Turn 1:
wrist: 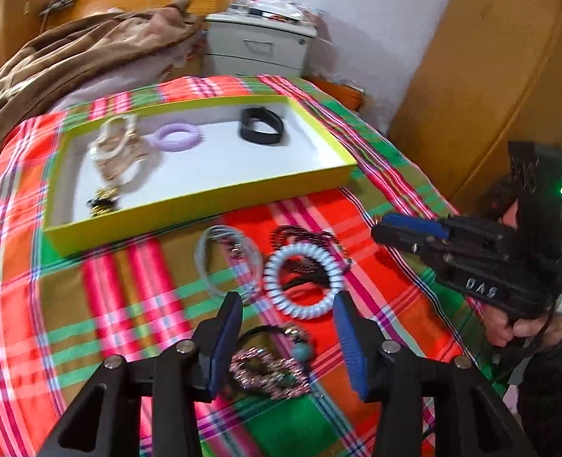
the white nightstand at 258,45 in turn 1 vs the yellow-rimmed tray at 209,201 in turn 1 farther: the white nightstand
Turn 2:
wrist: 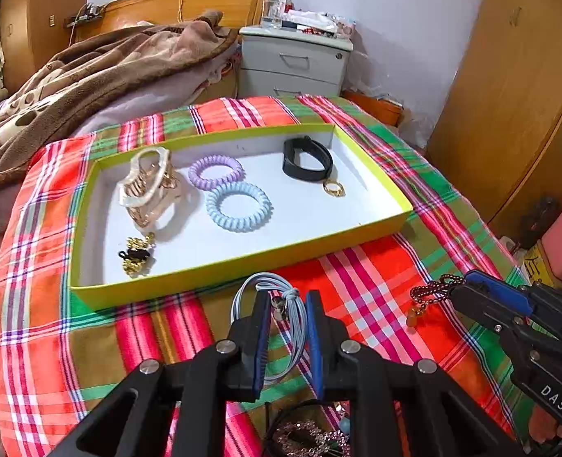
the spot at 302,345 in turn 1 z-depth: 13.9cm
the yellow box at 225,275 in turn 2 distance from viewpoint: 16.5cm
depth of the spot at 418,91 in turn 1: 103.8cm
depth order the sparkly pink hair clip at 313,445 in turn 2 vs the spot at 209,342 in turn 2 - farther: the spot at 209,342 in turn 2
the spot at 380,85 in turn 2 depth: 103.4cm
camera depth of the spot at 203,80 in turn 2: 67.8cm
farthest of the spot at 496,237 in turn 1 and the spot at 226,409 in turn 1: the spot at 496,237 in turn 1
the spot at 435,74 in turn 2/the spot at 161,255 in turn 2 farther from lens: the spot at 435,74 in turn 2
